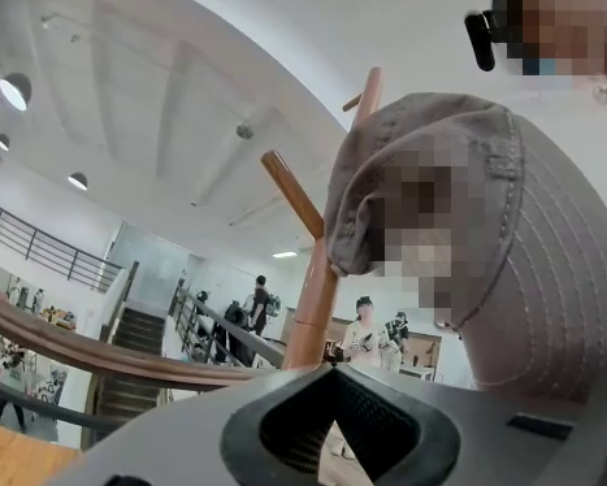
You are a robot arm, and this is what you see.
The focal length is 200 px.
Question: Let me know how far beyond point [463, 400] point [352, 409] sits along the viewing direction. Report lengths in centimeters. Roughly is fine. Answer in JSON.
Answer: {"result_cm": 2}

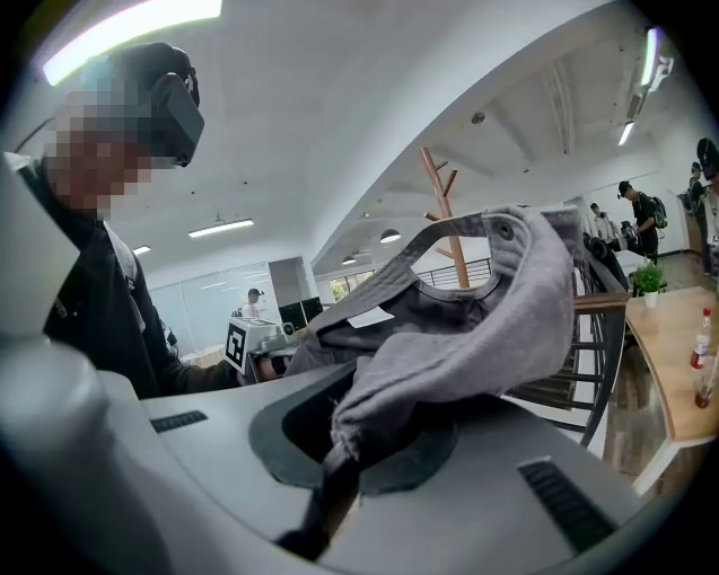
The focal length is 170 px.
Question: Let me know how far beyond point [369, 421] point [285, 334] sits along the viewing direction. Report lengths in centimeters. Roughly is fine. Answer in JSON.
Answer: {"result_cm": 16}

